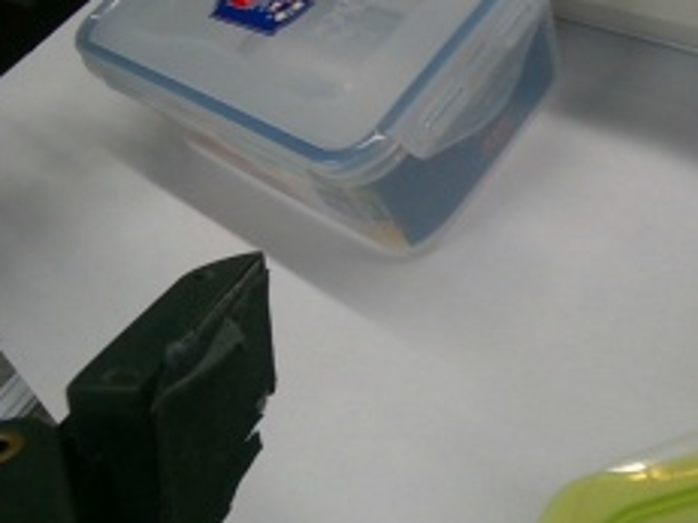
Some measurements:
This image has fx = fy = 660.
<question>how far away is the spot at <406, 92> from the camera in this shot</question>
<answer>21 cm</answer>
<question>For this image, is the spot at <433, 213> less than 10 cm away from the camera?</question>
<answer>no</answer>
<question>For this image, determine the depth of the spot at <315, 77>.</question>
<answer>23 cm</answer>
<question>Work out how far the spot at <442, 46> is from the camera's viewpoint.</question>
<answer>21 cm</answer>
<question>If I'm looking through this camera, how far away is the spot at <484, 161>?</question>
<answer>25 cm</answer>
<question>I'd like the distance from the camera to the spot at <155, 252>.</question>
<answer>32 cm</answer>
